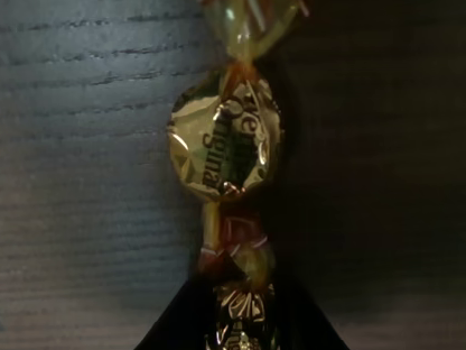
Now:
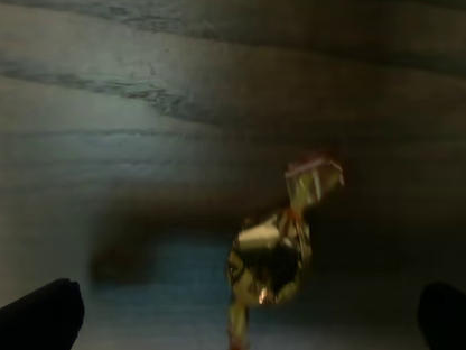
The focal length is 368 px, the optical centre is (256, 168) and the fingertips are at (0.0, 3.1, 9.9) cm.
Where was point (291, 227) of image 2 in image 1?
[239, 85]
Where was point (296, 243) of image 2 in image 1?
[249, 106]
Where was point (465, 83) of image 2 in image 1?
out of view
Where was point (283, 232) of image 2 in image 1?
[225, 94]
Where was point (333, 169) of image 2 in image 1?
out of view
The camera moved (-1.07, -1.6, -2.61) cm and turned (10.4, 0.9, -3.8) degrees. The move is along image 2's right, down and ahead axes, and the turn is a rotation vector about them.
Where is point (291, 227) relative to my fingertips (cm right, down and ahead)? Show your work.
In image 1: (239, 85)
Lens distortion: small
Without the rotation = (239, 85) rotated by (-10.4, -0.9, 3.8) degrees = (237, 152)
Disparity in y = 152 - 227 = -75 px
Pixels from centre = 152 - 168 = -16 px
Depth = (focal length * move down - pixels from centre * move ahead) / disparity = (368 * (-1.6) - (-16) * (-2.61)) / (-75) = (-588.8 - 41.76) / (-75) = -630.56 / (-75) = 8.4 cm
Right of the camera = (x - centre x) * depth / focal length = (291 - 256) * 8.4 / 368 = 0.8 cm
Down from the camera = (y - centre y) * depth / focal length = (227 - 168) * 8.4 / 368 = 1.3 cm
From the fingertips = (right, down, depth) - fingertips = (0.8, 1.3, 8.4) - (0.0, 3.1, 9.9) = (0.8, -1.8, -1.5) cm
Between the fingers? no
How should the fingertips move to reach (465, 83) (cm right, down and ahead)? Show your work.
In image 1: out of view, so can't triangulate
Estimated depth ~ 9.2 cm
Right of the camera = (x - centre x) * depth / focal length = (465 - 256) * 9.2 / 368 = 5.2 cm
Down from the camera = (y - centre y) * depth / focal length = (83 - 168) * 9.2 / 368 = -2.1 cm
From the fingertips = (right, down, depth) - fingertips = (5.2, -2.1, 9.2) - (0.0, 3.1, 9.9) = (5.2, -5.2, -0.7) cm
Between the fingers? no
